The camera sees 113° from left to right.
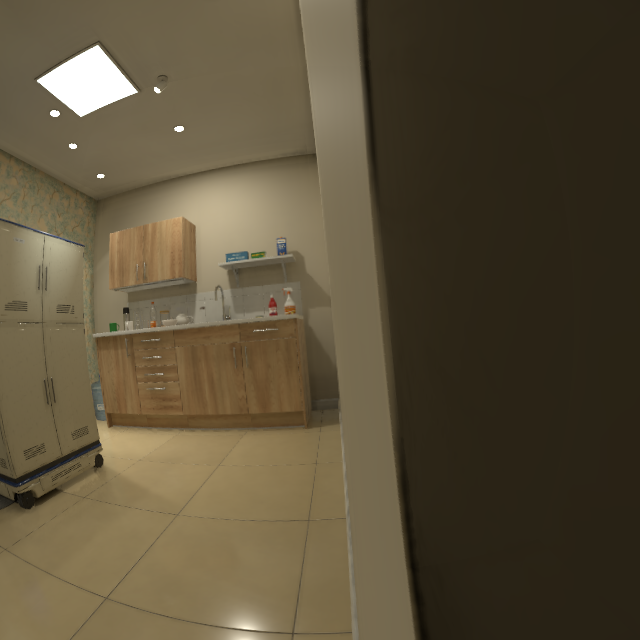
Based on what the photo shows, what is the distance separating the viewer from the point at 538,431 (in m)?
0.214

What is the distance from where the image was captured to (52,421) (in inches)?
50.38

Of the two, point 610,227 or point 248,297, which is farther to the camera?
point 248,297

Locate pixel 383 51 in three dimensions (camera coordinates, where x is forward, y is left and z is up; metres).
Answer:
(0.500, -0.132, 0.557)

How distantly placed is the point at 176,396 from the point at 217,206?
6.340 feet

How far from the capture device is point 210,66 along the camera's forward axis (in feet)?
5.335

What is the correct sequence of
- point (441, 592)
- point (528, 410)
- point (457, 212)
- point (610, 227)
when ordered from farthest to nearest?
point (441, 592) → point (457, 212) → point (528, 410) → point (610, 227)

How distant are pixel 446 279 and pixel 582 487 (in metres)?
0.322

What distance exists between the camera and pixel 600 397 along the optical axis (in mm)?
143

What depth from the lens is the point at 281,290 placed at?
306.3 cm

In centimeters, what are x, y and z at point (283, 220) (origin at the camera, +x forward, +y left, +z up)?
(308.0, 36.0, 98.3)

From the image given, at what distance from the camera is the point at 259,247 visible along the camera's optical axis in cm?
308.5

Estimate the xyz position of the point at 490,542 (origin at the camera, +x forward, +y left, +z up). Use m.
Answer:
(0.277, -0.198, -0.259)

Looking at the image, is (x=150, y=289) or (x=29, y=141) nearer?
(x=29, y=141)

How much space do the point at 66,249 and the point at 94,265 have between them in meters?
2.024

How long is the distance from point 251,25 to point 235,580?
2648 millimetres

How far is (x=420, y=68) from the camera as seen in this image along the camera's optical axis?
350 millimetres

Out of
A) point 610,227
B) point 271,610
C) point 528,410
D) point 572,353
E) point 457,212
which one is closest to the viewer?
point 610,227

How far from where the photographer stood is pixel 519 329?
0.245 metres

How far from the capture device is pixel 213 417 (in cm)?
255.2

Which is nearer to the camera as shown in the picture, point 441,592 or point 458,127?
point 458,127

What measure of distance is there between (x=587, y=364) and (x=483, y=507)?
0.249 metres

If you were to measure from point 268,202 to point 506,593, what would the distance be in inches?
130.34
